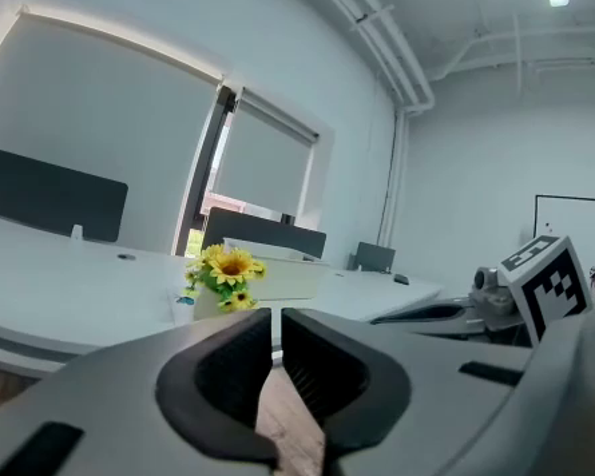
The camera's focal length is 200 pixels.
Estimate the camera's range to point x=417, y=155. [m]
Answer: 2.103
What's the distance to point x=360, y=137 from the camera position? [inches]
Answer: 62.3
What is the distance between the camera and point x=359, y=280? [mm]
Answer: 1320
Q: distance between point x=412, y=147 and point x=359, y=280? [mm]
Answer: 1848
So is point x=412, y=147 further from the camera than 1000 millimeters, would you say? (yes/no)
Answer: Yes
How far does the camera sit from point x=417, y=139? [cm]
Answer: 209.9
